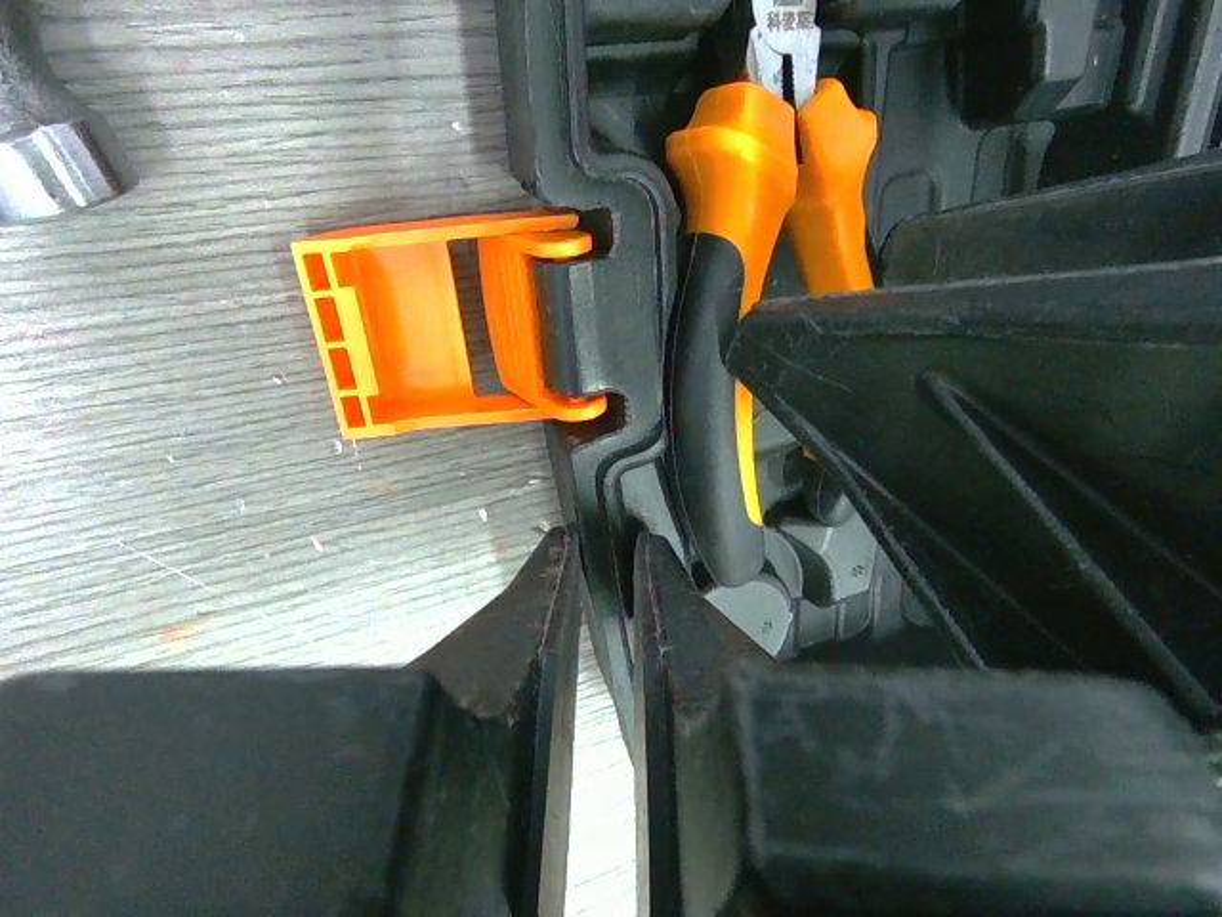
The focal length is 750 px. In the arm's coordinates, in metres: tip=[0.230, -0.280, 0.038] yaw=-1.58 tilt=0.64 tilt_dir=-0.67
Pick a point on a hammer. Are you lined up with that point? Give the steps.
Hammer: pixel (62, 157)
Going straight down, the gripper lands at: (600, 546)
Gap right in the picture ≈ -0.076 m
Gap up in the picture ≈ 0.071 m
Picture right, in the arm's axes = (cos(yaw), sin(yaw)) = (cos(-1.58), sin(-1.58)) = (-0.009, -1.000)
Picture up, in the arm's axes = (-sin(yaw), cos(yaw)) = (1.000, -0.009)
Move = gap right × picture right + gap up × picture up = -0.076 × (-0.009, -1.000) + 0.071 × (1.000, -0.009) = (0.072, 0.075) m
Target = tip + move = (0.230, -0.280) + (0.072, 0.075) = (0.302, -0.205) m
Distance to move = √(0.072² + 0.075²) = 0.104 m
Lined up (within 0.02 m)? 0.104 ≥ 0.02, so no
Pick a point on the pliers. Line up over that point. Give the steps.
Pliers: pixel (774, 151)
Going straight down, the gripper lands at: (600, 546)
Gap right in the picture ≈ 0.026 m
Gap up in the picture ≈ 0.073 m
Picture right, in the arm's axes = (cos(yaw), sin(yaw)) = (cos(-1.58), sin(-1.58)) = (-0.009, -1.000)
Picture up, in the arm's axes = (-sin(yaw), cos(yaw)) = (1.000, -0.009)
Move = gap right × picture right + gap up × picture up = 0.026 × (-0.009, -1.000) + 0.073 × (1.000, -0.009) = (0.073, -0.027) m
Target = tip + move = (0.230, -0.280) + (0.073, -0.027) = (0.303, -0.307) m
Distance to move = √(0.073² + (-0.027)²) = 0.078 m
Lined up already (within 0.02 m)? 0.078 ≥ 0.02, so no
